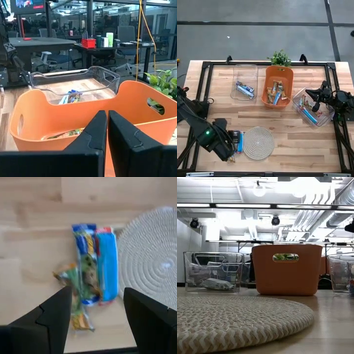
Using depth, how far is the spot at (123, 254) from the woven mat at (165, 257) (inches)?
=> 3.4 inches
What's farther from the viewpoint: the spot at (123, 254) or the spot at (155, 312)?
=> the spot at (123, 254)
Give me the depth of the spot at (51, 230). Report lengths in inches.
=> 10.4 inches
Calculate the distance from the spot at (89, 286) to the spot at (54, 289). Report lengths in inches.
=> 2.5 inches
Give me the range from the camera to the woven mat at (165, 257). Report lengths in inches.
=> 11.8 inches
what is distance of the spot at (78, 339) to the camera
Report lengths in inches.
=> 12.1 inches
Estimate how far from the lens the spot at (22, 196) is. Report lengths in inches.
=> 9.8 inches
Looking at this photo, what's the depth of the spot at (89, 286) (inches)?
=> 10.6 inches
